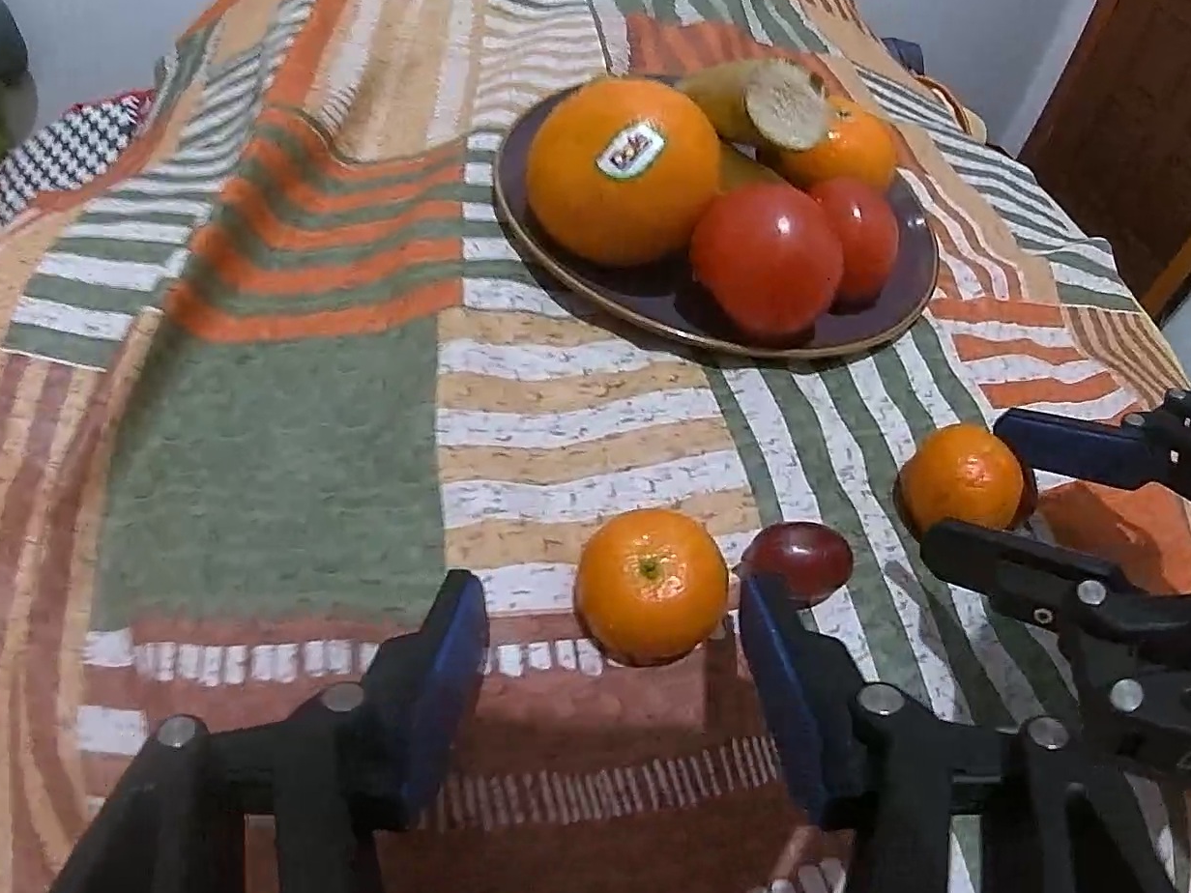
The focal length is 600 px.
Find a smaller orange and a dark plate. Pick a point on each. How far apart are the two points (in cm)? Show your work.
Smaller orange: pixel (649, 574), depth ≈ 12.3 cm
Dark plate: pixel (659, 299), depth ≈ 19.6 cm
Gap across the image ≈ 7.5 cm
Depth gap = 19.6 - 12.3 = 7.3 cm
Straight-line distance = sqrt(gap across the image^2 + depth gap^2) = sqrt(7.5^2 + 7.3^2) = 10.5 cm
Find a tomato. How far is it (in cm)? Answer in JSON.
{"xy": [767, 251], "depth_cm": 16.3}
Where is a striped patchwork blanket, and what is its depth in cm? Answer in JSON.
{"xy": [203, 425], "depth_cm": 14.9}
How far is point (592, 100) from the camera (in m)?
0.171
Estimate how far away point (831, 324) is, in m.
0.197
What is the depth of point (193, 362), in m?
0.159
